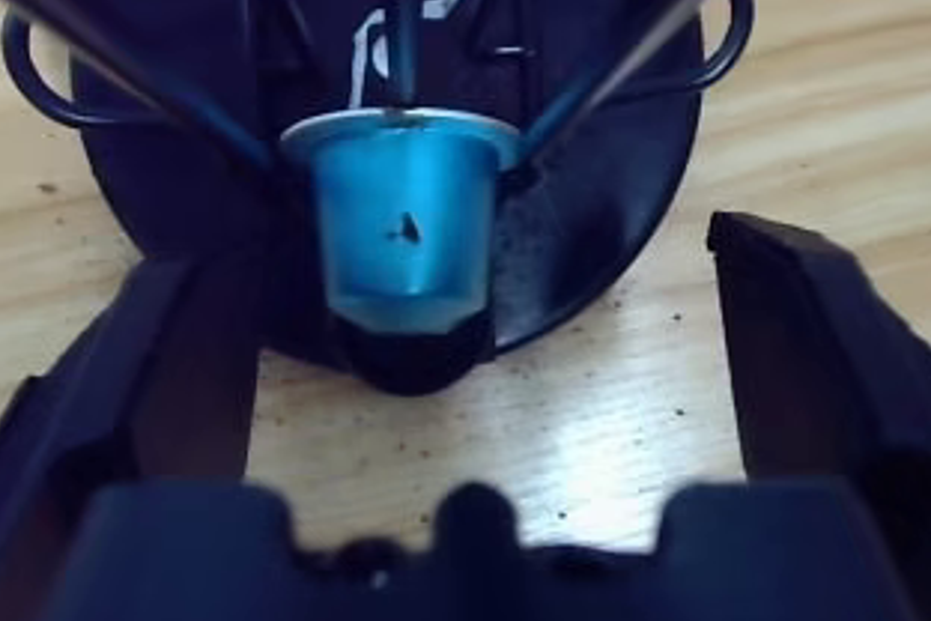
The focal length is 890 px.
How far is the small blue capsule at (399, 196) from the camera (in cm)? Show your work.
True span ~ 3.3 cm
Opposite edges: (399, 111), (399, 338)
Span in the image = 338 - 111 = 227 px
Distance = focal length * true span / span in the image = 890 * 3.3 / 227 = 12.9 cm
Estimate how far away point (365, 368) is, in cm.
14.3
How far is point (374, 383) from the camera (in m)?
0.145
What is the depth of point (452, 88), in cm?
15.7
